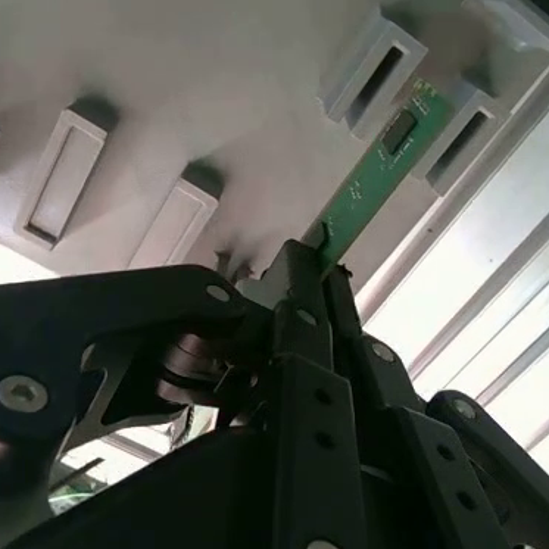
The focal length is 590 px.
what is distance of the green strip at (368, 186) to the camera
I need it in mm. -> 156 mm
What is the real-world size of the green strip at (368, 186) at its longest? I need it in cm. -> 5.0 cm
